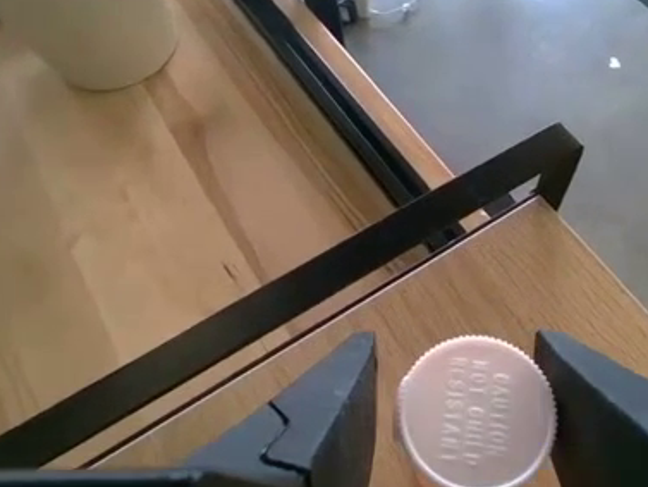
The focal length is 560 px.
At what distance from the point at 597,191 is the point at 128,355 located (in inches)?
49.31

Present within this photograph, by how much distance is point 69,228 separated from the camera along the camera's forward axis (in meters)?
0.394

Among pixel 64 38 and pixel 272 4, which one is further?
pixel 272 4

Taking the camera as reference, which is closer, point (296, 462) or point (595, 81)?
point (296, 462)

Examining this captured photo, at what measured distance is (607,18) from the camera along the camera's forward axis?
62.29 inches

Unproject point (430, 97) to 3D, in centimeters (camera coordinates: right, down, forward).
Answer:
(29.8, -40.4, 152.6)

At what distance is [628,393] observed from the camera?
7.1 cm

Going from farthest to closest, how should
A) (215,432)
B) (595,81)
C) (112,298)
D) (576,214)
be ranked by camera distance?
(595,81)
(576,214)
(112,298)
(215,432)

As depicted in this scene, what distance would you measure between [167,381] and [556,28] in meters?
1.766

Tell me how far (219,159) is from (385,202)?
4.84 inches

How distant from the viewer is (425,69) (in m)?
1.580

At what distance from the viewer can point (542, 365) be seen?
0.095 meters

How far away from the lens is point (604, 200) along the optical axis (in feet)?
4.198

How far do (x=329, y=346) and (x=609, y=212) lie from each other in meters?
1.296

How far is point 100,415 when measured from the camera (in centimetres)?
13.3

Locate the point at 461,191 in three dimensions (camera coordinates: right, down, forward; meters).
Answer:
(0.039, -0.014, 0.153)

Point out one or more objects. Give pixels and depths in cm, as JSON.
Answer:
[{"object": "orange-red bottle", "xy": [476, 415], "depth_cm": 8.4}]

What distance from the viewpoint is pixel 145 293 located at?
360mm
